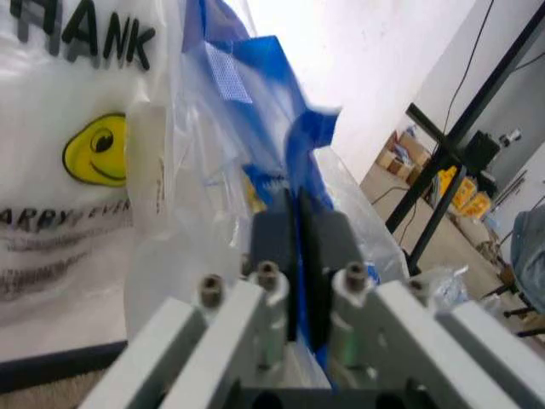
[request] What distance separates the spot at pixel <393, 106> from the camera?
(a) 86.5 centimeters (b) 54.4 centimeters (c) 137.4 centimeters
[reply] b
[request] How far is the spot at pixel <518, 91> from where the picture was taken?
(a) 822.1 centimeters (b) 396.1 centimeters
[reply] b
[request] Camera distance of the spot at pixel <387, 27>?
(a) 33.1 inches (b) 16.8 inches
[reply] b
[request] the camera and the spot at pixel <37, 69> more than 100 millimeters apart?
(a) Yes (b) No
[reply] a
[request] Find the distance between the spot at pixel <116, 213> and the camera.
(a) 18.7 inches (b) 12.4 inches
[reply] b
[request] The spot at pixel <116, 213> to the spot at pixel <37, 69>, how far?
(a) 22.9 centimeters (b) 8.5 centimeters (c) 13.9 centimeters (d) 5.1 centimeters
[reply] c
